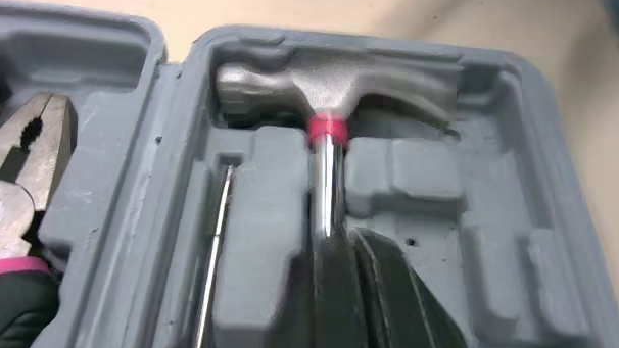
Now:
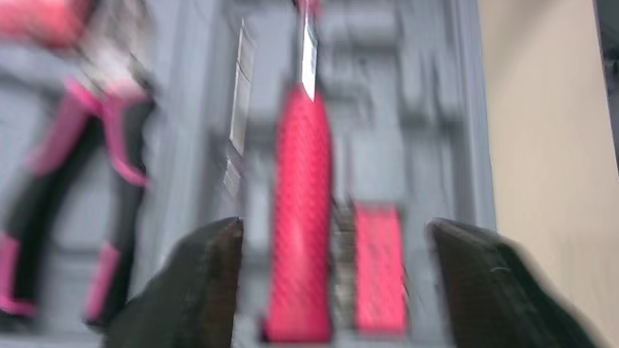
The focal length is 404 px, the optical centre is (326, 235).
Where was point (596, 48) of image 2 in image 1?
out of view
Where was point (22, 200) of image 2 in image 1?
out of view
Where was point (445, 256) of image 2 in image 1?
on the gripper
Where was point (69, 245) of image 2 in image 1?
out of view
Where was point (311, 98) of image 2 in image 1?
hidden
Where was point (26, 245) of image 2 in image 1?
out of view
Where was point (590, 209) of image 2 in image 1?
out of view
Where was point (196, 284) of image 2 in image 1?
on the gripper
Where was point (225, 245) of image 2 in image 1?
on the gripper
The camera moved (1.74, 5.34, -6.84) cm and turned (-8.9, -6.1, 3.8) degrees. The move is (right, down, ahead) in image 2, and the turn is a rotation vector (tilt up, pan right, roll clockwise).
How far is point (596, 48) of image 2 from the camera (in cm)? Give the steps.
Match in image 1: out of view, so can't triangulate
Depth ≈ 19.1 cm
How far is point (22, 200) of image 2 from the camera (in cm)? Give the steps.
Match in image 1: out of view, so can't triangulate
Depth ≈ 15.9 cm
